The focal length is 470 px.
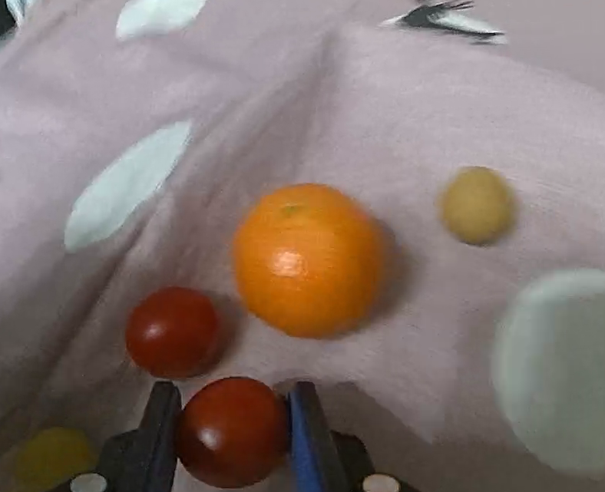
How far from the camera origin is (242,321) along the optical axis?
0.16 m

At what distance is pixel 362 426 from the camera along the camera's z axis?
13.2cm

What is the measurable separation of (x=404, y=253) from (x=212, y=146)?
79 mm

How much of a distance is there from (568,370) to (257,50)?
0.699ft

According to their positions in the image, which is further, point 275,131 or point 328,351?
point 275,131

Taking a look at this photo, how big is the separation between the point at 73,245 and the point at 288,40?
0.464ft

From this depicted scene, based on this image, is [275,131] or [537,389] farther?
[275,131]

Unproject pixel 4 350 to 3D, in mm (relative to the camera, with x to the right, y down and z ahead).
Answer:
(-102, 35, 136)

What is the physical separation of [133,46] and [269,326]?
0.23 meters

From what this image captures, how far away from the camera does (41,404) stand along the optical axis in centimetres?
13.0

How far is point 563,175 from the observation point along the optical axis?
159mm

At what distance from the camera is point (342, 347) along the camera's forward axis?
5.80 inches

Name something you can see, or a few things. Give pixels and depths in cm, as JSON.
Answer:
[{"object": "orange", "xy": [309, 259], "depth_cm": 12.6}, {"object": "yellow fruit", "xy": [51, 457], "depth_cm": 11.8}]

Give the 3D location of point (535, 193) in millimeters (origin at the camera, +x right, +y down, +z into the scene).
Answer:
(89, -21, 164)

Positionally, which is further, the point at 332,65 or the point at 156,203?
the point at 332,65

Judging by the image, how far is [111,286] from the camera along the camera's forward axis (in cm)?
14.4

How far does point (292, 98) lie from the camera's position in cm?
18.5

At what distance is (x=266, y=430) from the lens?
0.339ft
